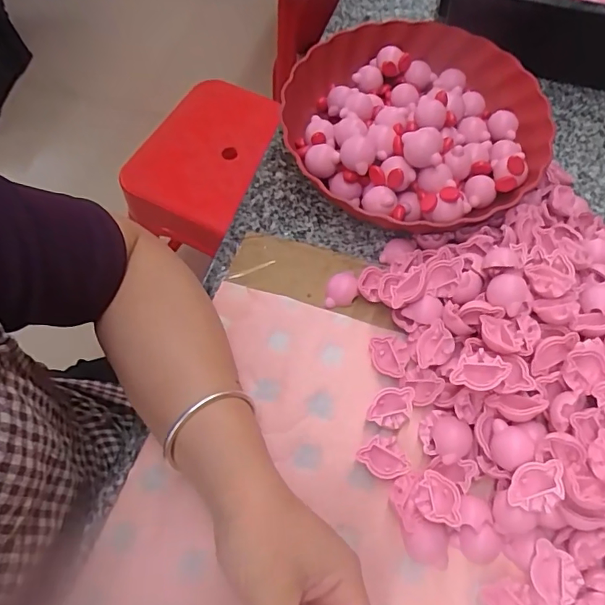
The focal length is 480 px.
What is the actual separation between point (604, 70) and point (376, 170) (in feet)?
0.950

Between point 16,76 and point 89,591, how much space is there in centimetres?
154.8

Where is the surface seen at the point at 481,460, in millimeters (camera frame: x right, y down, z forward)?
(122, 107, 324)

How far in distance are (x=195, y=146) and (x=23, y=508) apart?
2.023ft

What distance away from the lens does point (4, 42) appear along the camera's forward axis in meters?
1.417

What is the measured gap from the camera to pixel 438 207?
14.91 inches

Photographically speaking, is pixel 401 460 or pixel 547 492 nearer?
pixel 547 492

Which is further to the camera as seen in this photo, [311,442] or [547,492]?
[311,442]

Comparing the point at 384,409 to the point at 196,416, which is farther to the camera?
the point at 384,409

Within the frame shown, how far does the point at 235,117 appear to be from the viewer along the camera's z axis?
0.823 metres

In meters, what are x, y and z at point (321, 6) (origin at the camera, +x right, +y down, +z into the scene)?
(0.044, -0.682, 1.098)

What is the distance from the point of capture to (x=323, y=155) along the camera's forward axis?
40.9cm

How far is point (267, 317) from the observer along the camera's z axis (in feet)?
1.287

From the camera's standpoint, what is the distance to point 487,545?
0.312m

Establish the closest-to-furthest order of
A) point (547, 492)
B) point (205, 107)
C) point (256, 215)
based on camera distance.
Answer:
point (547, 492) < point (256, 215) < point (205, 107)

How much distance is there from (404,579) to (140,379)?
0.219 metres

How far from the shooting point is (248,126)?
0.819 m

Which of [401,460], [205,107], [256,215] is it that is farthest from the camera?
[205,107]

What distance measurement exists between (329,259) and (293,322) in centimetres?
6.5

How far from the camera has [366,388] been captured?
367mm

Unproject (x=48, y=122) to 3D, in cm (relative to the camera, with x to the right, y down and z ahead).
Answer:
(-74.9, -53.6, 149.2)

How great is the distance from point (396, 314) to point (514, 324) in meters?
0.087

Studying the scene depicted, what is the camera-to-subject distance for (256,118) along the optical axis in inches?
32.61
